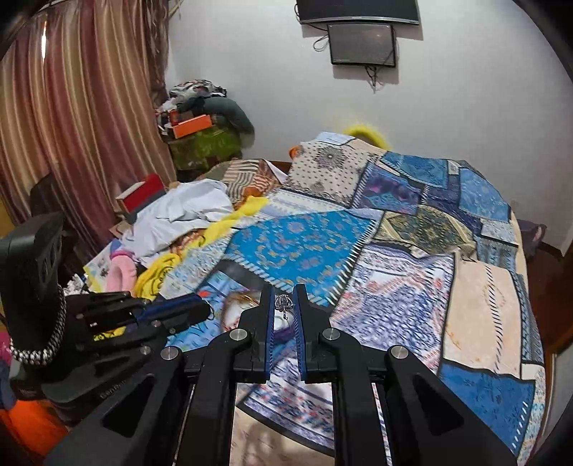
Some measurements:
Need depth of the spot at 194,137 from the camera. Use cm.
That's 138.3 centimetres.
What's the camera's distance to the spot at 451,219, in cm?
40.7 centimetres from the camera.
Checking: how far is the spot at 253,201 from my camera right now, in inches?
The depth is 26.5 inches.
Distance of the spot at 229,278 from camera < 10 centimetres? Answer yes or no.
no
